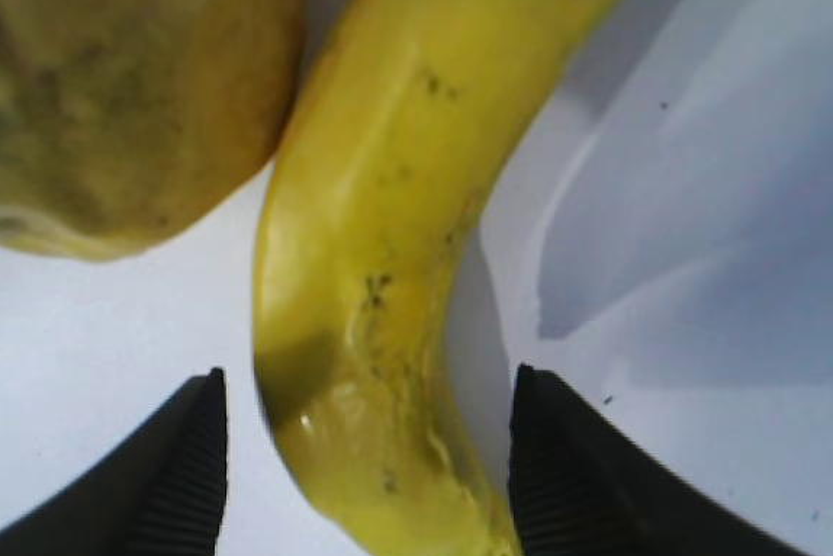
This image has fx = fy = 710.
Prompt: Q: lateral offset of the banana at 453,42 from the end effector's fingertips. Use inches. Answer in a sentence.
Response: The side-to-side move that centers the gripper on the banana at 453,42 is 0.4 inches right.

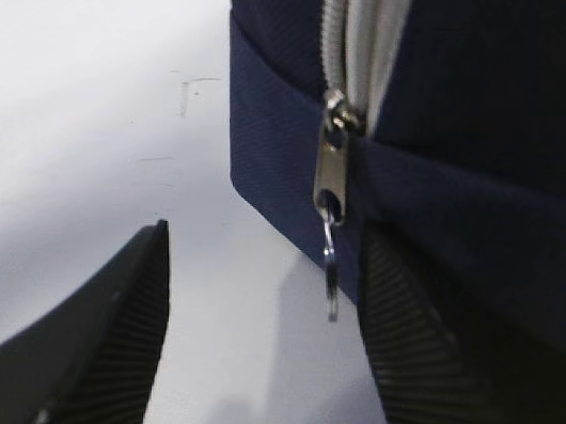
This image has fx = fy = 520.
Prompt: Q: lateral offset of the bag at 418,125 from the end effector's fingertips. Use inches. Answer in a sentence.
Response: The side-to-side move that centers the gripper on the bag at 418,125 is 1.1 inches right.

